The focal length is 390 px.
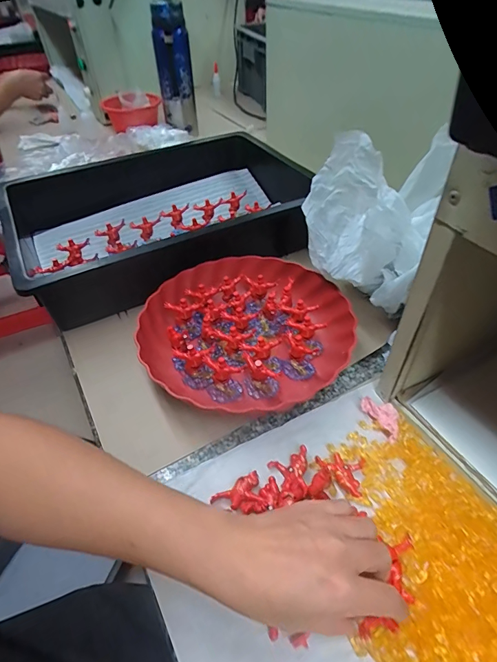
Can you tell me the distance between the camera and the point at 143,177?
2.380 feet

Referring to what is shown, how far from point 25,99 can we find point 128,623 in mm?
1202

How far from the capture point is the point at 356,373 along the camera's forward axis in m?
0.445

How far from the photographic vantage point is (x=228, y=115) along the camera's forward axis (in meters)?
1.206

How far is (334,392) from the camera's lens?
1.402ft

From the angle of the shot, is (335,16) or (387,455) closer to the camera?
(387,455)

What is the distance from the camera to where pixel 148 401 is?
1.705 ft

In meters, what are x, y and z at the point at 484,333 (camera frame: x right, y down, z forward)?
(0.250, 0.003, 0.410)

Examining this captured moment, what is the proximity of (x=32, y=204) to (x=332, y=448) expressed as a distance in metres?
0.695

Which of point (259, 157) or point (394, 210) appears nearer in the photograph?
point (394, 210)

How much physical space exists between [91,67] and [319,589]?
1099mm

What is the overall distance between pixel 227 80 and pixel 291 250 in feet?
2.684

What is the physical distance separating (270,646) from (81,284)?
396 millimetres

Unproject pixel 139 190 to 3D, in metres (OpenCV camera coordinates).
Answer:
(-0.214, -0.275, 0.759)

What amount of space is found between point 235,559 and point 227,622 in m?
0.093

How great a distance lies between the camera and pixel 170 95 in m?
0.828

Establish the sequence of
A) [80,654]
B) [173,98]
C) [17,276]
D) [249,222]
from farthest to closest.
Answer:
1. [173,98]
2. [249,222]
3. [17,276]
4. [80,654]

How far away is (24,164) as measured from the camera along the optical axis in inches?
32.10

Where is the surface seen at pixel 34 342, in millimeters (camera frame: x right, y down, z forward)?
(-829, 44, 1497)

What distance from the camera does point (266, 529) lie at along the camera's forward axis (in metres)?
0.250

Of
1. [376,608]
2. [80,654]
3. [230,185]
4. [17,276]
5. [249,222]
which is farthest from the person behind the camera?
[230,185]

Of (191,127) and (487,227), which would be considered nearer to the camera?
(487,227)

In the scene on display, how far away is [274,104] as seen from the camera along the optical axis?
2.694 feet
